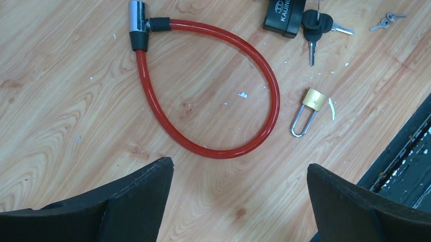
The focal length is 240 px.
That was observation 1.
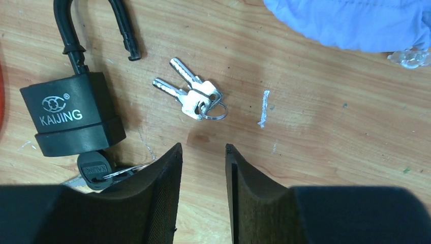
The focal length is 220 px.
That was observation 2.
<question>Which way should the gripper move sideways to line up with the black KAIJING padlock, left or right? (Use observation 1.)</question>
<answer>right</answer>
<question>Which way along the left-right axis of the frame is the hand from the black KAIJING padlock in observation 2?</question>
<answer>right</answer>
